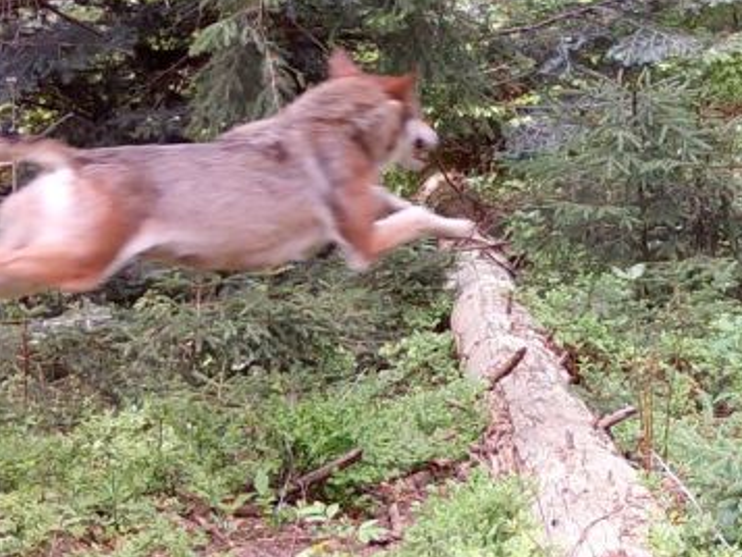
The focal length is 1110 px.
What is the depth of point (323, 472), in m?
5.492
